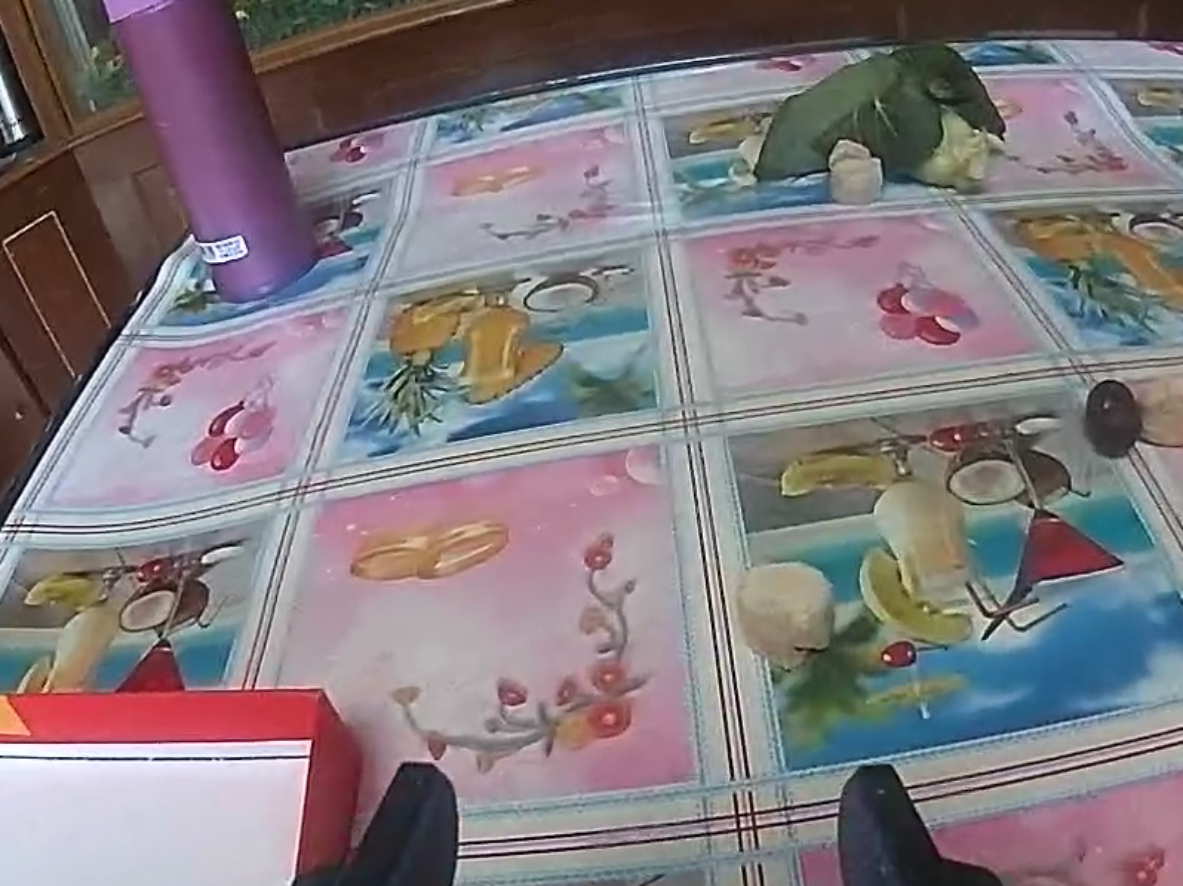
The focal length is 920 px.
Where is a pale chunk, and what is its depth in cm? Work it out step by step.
Location: (786, 608)
Opposite edges: (784, 563), (784, 667)
Size in pixels = 667 − 563 = 104 px
Actual size ≈ 2.8 cm
Depth = focal length × actual size / size in pixels = 920 × 2.8 / 104 = 24.8 cm
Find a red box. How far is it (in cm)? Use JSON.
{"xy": [54, 719], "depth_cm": 22.4}
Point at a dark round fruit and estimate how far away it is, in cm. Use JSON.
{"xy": [1112, 415], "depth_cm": 26.4}
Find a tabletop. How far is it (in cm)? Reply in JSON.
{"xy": [550, 497], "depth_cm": 29.6}
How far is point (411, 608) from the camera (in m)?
0.274
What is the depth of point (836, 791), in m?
0.210
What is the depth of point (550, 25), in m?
1.099
